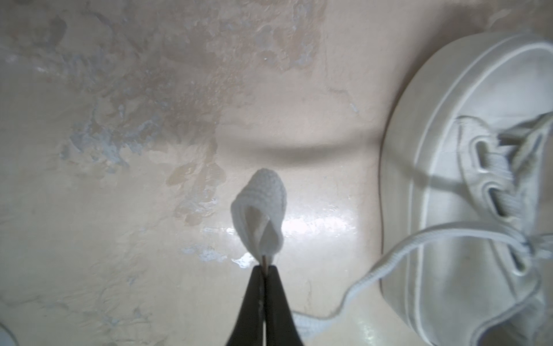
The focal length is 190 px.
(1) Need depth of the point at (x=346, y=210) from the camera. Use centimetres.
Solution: 18.6 cm
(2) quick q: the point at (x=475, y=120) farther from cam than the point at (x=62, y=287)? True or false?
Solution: false
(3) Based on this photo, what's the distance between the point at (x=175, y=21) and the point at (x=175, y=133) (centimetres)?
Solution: 7.3 cm
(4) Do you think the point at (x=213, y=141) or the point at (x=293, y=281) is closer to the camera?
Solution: the point at (x=213, y=141)
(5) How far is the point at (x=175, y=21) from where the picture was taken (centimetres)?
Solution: 13.6 cm
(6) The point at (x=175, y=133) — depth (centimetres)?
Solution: 15.3 cm
